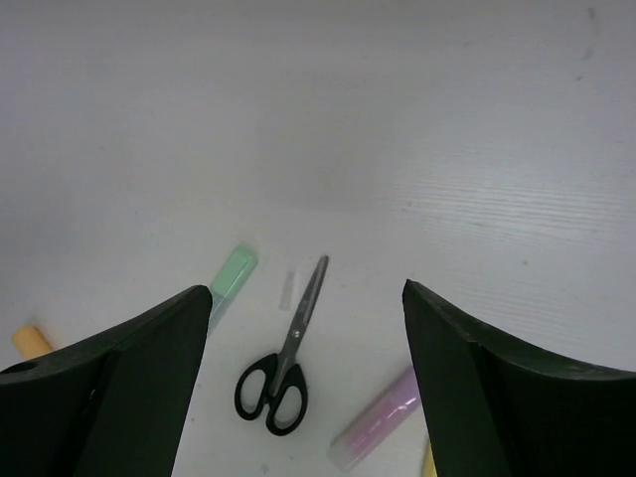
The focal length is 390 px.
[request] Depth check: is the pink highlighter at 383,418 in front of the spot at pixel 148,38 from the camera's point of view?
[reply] yep
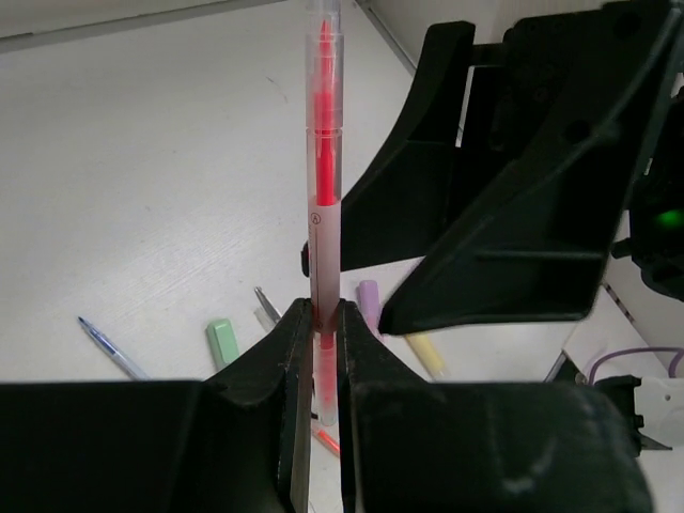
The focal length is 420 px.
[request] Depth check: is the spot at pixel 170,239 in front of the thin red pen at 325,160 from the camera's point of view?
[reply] nope
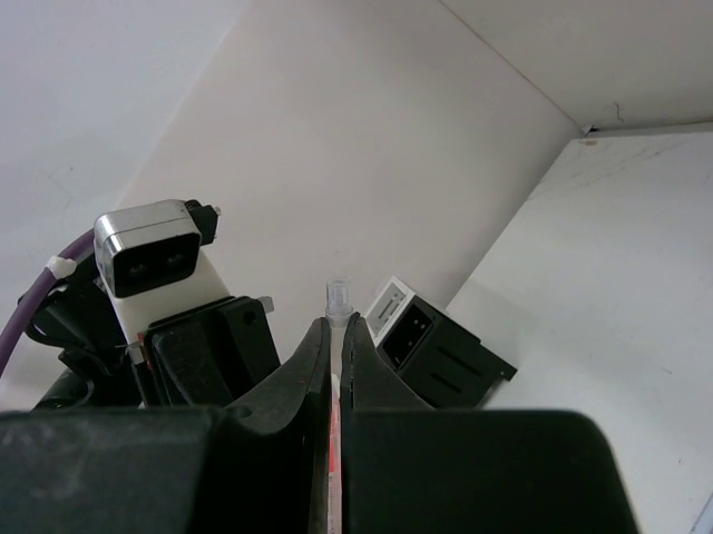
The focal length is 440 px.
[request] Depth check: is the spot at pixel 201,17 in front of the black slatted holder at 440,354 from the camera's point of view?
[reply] nope
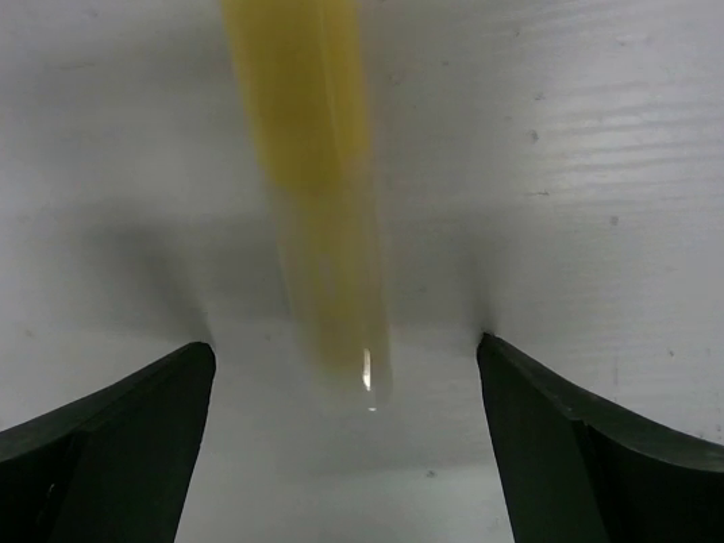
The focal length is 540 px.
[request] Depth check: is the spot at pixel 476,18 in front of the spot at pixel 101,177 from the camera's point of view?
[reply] yep
